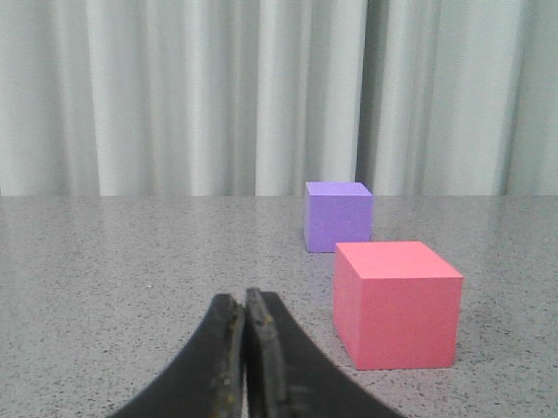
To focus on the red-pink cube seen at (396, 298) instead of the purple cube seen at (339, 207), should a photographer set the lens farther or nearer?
Nearer

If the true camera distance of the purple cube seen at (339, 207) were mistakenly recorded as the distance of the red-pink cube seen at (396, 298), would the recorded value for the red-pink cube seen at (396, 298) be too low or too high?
Too high

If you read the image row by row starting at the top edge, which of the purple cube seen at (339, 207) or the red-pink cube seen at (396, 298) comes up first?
The purple cube

